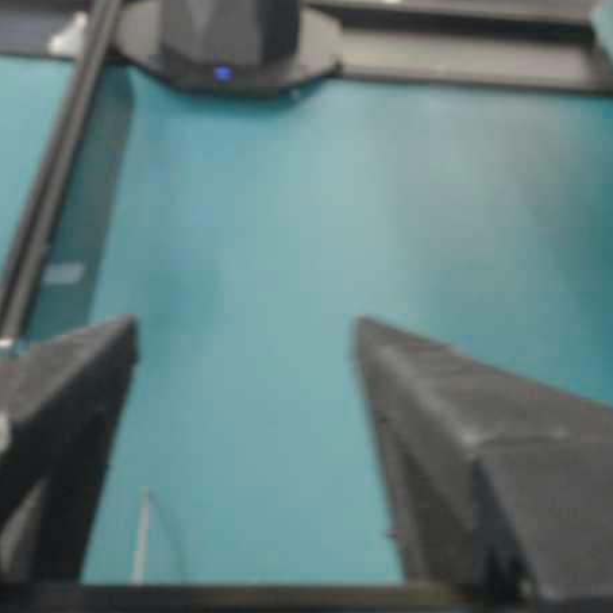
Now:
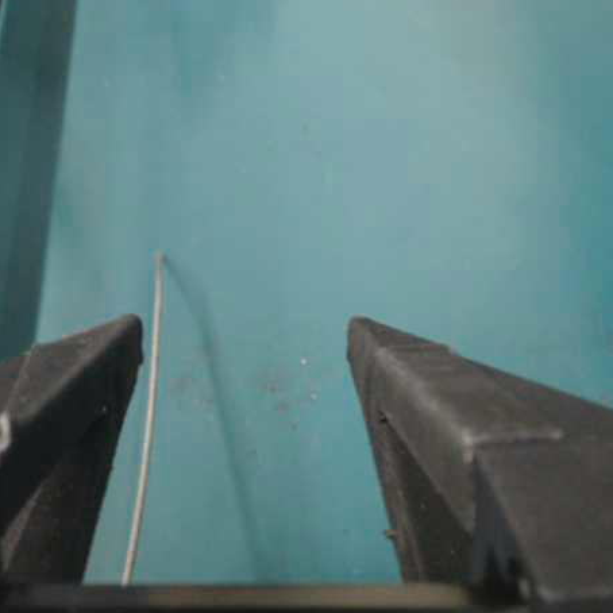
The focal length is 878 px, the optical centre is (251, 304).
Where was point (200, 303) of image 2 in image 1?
[174, 532]
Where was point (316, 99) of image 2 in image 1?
[274, 385]
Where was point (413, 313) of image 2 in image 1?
[341, 552]
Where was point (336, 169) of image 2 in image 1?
[287, 438]
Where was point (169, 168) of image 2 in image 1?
[157, 428]
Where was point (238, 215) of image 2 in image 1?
[208, 467]
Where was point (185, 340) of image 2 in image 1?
[160, 561]
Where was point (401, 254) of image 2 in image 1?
[334, 506]
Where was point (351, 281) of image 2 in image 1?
[294, 524]
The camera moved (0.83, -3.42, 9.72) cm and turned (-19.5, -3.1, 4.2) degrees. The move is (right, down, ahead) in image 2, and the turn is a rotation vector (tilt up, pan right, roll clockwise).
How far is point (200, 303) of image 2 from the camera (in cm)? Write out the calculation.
Match in image 1: (174, 532)
Lens distortion: small
Without the rotation = (174, 532) rotated by (19.5, 3.1, -4.2) degrees = (229, 231)
Parallax in y = 231 - 303 = -72 px
Pixels from centre = 231 - 304 = -73 px
Depth = (focal length × move down - pixels from centre × move ahead) / parallax = (878 × (-3.42) - (-73) × 9.72) / (-72) = (-3002.76 - (-709.56)) / (-72) = -2293.2 / (-72) = 31.8 cm
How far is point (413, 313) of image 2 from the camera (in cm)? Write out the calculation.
Match in image 1: (341, 552)
Lens distortion: small
Without the rotation = (341, 552) rotated by (19.5, 3.1, -4.2) degrees = (392, 239)
Parallax in y = 239 - 313 = -74 px
Pixels from centre = 239 - 304 = -65 px
Depth = (focal length × move down - pixels from centre × move ahead) / parallax = (878 × (-3.42) - (-65) × 9.72) / (-74) = (-3002.76 - (-631.8)) / (-74) = -2370.96 / (-74) = 32.0 cm
